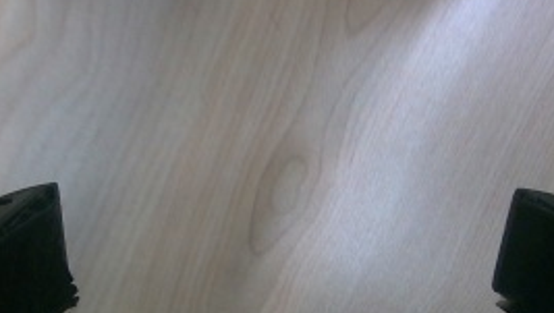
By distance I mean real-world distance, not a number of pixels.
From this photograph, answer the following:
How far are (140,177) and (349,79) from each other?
94 millimetres

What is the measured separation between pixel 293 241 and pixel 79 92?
0.353ft

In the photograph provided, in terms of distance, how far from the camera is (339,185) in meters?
0.188

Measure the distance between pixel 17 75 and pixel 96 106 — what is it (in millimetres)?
35

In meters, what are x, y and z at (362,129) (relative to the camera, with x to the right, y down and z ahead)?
(0.034, -0.011, 0.188)

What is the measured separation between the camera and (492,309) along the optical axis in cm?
19.4

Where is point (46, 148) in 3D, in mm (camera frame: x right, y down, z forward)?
(-96, -4, 180)

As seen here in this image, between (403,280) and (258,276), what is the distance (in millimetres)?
61

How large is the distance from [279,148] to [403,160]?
0.051 meters

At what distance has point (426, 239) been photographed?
0.627ft

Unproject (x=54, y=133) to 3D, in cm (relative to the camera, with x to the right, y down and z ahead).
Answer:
(-9.2, -1.0, 18.0)

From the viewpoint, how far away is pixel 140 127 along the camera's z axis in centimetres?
18.2

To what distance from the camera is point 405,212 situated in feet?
0.625

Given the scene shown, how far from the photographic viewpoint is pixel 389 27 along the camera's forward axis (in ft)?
0.616

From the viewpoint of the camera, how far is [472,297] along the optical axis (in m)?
0.193

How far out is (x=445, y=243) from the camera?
0.192m

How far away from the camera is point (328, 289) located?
0.622 ft

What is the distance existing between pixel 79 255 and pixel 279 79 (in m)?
0.111
